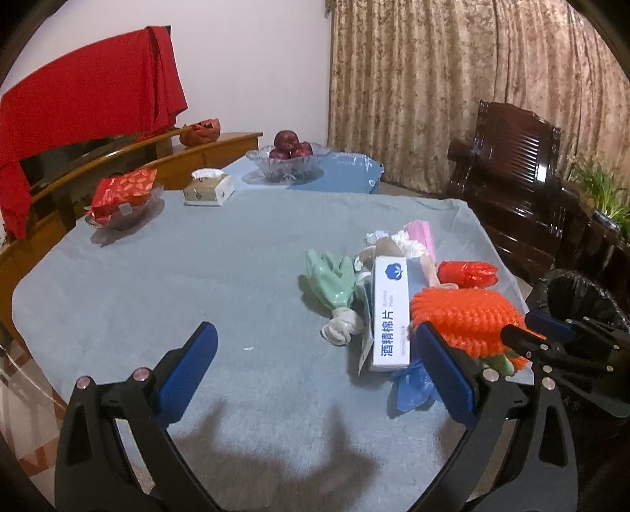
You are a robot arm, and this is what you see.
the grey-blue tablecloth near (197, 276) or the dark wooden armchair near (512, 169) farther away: The dark wooden armchair.
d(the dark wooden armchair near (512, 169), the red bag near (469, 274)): 1.710 m.
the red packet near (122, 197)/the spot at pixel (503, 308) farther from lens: The red packet near (122, 197).
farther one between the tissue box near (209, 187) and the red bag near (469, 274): The tissue box.
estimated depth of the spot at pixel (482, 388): 0.060 m.
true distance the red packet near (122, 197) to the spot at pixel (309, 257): 0.531 m.
